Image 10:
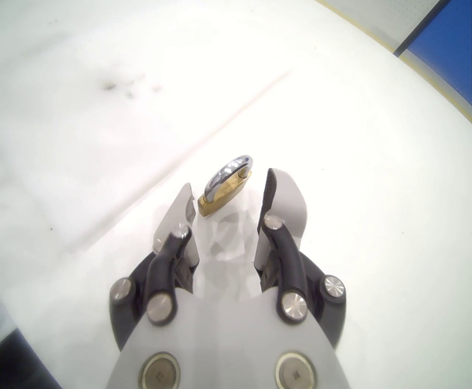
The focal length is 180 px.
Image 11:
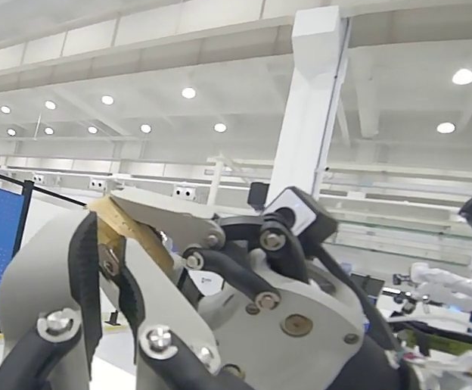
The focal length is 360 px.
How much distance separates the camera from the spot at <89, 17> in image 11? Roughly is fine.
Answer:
198 inches
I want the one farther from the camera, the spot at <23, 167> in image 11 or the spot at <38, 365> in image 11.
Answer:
the spot at <23, 167> in image 11
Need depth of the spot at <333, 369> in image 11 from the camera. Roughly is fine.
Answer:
7 inches
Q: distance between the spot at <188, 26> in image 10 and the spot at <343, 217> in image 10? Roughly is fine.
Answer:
12 inches
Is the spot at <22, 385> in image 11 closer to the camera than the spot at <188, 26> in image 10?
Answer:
yep
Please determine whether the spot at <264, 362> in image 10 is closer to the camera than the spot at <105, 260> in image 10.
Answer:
yep
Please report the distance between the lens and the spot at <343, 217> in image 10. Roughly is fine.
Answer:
7 inches
